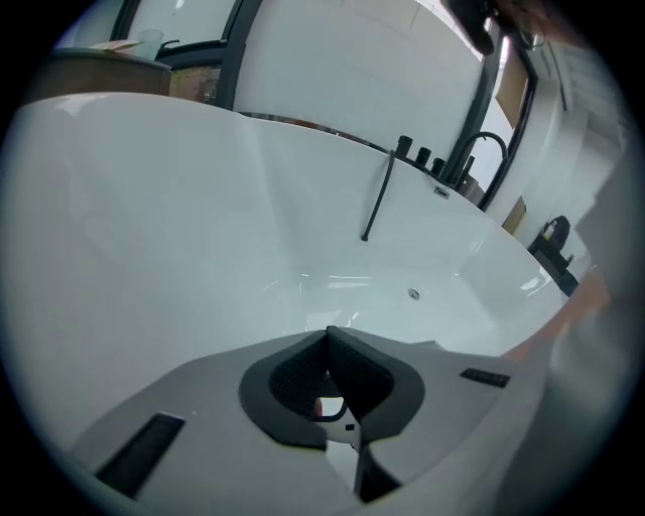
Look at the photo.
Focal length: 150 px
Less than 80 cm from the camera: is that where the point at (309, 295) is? yes
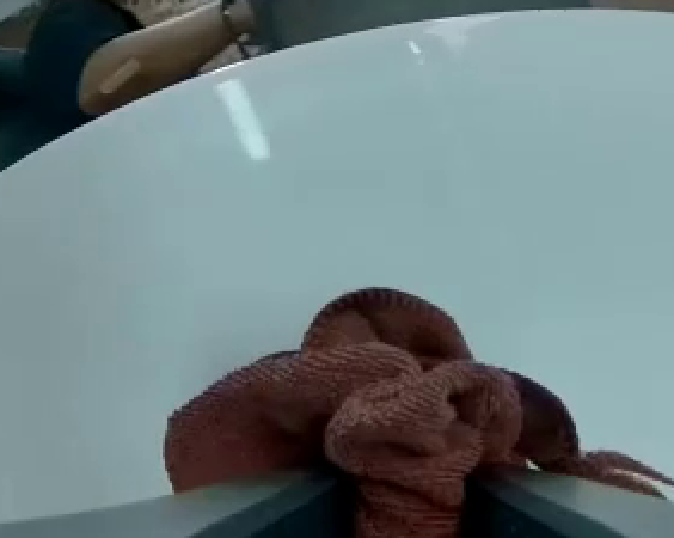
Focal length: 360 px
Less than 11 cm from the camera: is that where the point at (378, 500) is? yes
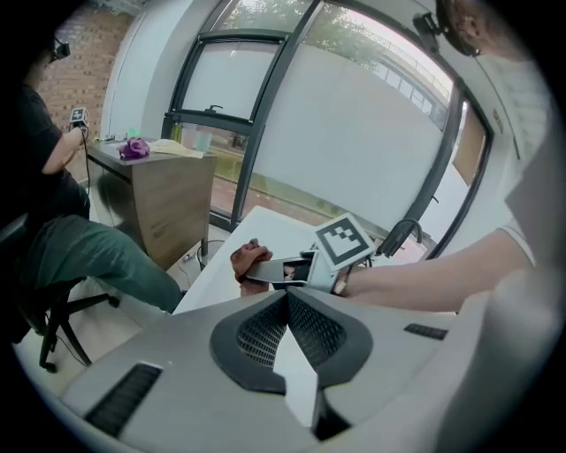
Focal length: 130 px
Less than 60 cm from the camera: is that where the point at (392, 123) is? no
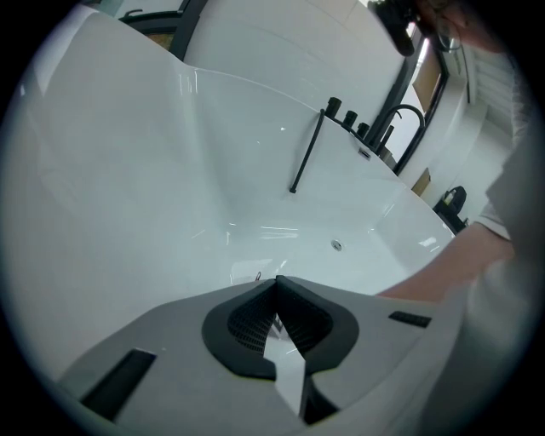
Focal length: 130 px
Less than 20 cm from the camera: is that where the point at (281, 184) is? no
